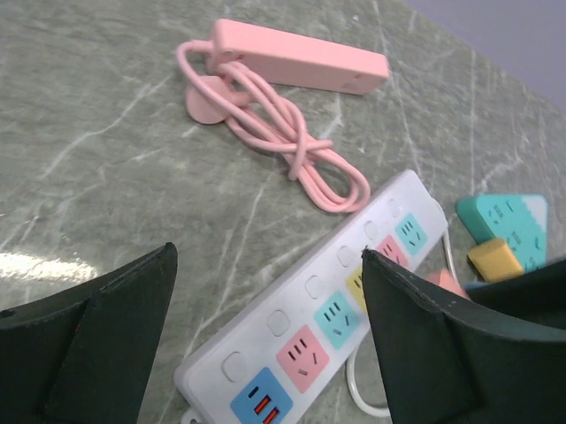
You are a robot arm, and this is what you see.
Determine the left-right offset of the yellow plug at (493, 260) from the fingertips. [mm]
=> Right by 251 mm.
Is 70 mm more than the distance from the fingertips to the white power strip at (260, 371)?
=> No.
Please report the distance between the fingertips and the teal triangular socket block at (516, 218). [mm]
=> 416 mm.
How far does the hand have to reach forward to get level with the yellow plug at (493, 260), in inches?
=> 5.3 in.
